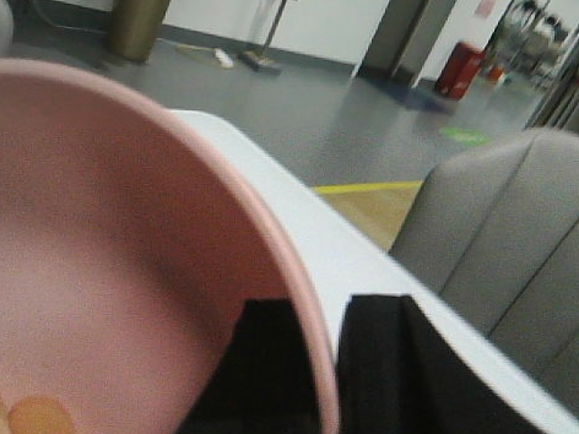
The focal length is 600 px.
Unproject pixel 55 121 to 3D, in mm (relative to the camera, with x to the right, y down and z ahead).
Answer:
(-46, -19, 122)

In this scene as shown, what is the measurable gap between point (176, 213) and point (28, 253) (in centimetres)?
4.4

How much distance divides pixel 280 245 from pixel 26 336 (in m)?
0.093

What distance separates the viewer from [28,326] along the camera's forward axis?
0.527ft

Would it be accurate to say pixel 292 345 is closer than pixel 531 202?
Yes

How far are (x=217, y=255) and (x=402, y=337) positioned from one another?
0.051 m

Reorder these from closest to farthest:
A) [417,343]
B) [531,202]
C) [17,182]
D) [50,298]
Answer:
1. [417,343]
2. [17,182]
3. [50,298]
4. [531,202]

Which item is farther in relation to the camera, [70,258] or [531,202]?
[531,202]

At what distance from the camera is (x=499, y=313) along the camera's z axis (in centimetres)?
107.3

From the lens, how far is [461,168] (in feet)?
3.369

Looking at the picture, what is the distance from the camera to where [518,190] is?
1.039m

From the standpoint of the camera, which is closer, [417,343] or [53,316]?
[417,343]

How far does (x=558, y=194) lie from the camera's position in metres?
1.021

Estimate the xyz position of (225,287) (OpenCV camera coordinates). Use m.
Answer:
(-0.015, 0.016, 0.144)

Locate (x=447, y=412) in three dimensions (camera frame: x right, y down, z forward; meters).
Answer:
(0.021, 0.026, 0.082)

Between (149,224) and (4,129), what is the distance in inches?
1.54

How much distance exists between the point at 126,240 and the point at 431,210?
0.935 m

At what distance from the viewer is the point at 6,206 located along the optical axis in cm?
14.7

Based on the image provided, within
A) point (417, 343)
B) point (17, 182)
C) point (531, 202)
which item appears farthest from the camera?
point (531, 202)

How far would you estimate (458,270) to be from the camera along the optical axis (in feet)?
3.574

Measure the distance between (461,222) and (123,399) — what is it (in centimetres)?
96.1

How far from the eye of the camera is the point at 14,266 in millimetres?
156

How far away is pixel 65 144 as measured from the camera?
5.07 inches
